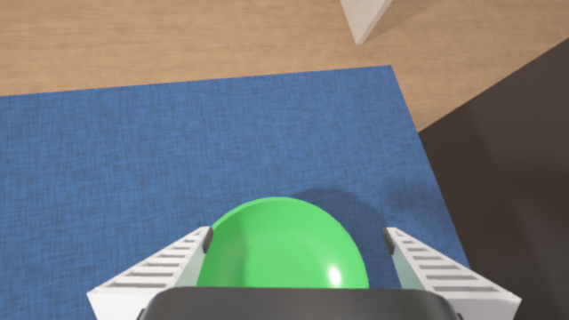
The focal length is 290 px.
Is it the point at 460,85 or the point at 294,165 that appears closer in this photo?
the point at 294,165

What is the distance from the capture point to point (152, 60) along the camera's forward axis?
1.212m

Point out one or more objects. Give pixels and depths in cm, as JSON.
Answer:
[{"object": "bowl", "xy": [281, 248], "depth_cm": 26.2}]

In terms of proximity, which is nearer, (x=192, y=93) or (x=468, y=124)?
(x=192, y=93)

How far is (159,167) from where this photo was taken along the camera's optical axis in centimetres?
26.5

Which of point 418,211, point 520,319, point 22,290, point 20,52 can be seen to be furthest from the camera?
point 20,52

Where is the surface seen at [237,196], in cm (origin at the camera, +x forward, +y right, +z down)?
(27.2, -4.3, 3.4)

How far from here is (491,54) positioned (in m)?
1.694

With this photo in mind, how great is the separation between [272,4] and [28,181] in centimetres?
144.9

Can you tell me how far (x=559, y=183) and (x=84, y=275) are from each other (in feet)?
2.155

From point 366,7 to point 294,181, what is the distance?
4.397 ft

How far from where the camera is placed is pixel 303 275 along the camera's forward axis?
10.20 inches

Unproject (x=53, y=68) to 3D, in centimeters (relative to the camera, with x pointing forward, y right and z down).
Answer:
(111.1, -87.0, -34.4)

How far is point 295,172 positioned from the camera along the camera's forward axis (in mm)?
292

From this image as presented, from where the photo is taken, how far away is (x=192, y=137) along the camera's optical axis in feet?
0.921

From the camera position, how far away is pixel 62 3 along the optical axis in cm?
120.5

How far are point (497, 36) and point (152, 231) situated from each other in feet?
7.225

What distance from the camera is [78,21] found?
3.918 ft
